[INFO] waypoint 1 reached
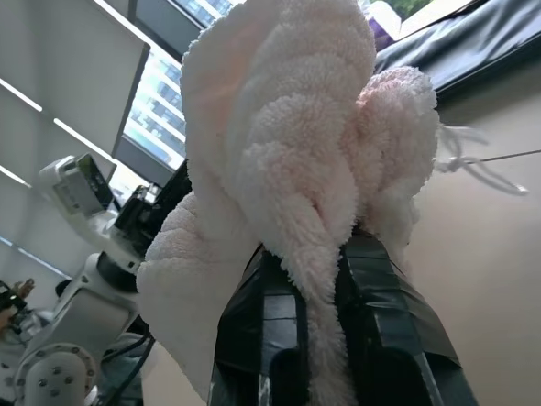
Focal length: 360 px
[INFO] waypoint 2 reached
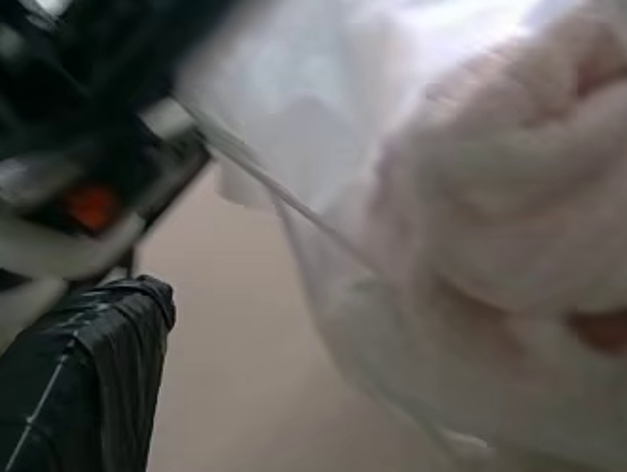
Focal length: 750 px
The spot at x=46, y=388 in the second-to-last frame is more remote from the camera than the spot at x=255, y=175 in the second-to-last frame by 8 in.
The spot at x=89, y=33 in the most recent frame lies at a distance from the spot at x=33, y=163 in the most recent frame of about 1 in.
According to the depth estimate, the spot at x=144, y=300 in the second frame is 4 in from the camera.
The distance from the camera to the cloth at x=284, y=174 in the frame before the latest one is 3 in.
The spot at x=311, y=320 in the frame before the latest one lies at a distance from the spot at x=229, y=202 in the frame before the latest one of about 2 in.
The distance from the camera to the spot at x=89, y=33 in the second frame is 5 in.
